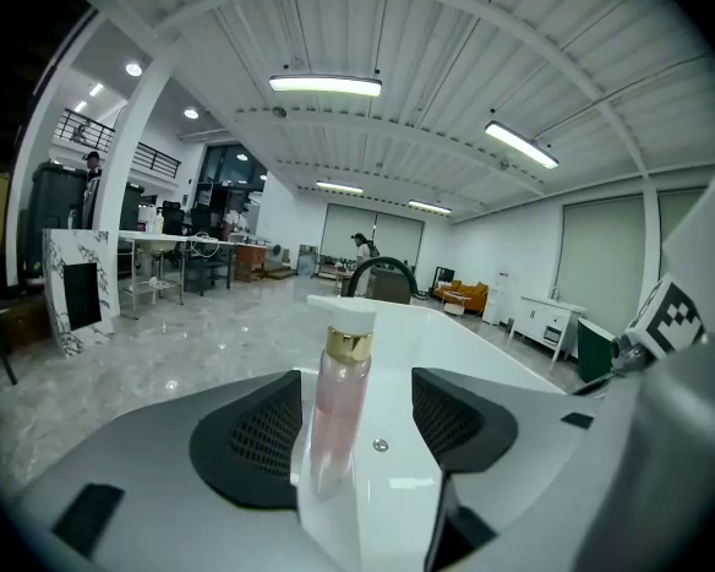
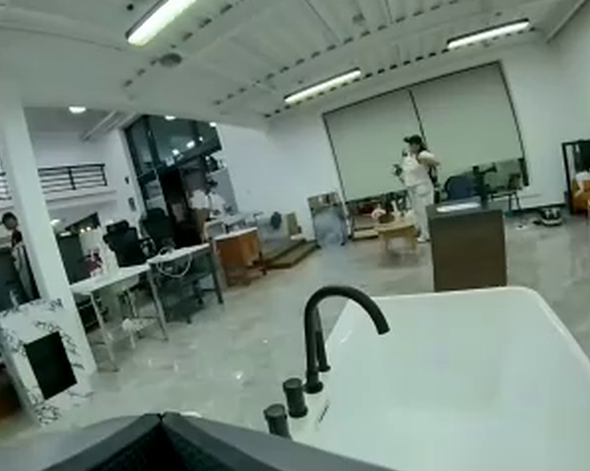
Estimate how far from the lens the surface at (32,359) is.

125 centimetres

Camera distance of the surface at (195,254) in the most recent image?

330 centimetres

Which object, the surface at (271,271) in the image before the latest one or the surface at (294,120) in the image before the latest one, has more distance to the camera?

The surface at (271,271) in the image before the latest one

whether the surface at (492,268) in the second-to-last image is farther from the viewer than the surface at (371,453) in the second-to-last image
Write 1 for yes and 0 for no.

1

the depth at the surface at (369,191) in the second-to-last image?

462 centimetres

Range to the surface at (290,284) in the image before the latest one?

413 centimetres

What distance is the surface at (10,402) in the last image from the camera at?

129 centimetres

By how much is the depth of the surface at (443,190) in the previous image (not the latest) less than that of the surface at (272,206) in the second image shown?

163 centimetres

